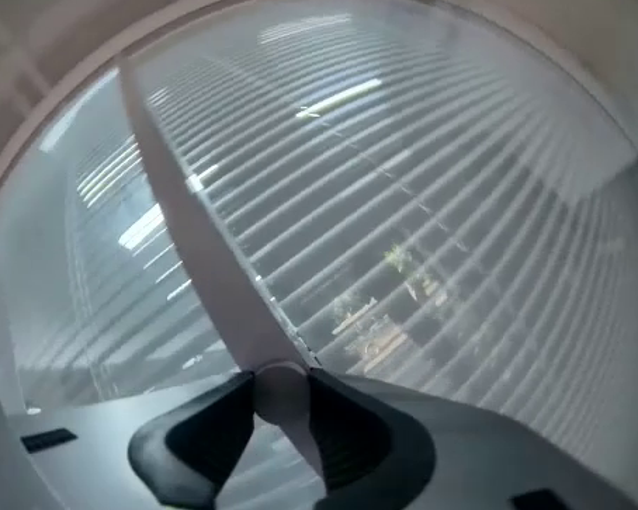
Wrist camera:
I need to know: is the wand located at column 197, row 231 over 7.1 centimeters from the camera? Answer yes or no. yes
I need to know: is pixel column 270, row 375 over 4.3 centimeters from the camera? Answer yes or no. yes
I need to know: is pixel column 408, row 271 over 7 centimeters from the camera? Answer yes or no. yes
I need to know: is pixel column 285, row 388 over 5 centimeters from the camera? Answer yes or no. yes
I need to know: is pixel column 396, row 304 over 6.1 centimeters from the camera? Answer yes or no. yes
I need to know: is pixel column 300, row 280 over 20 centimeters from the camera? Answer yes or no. no
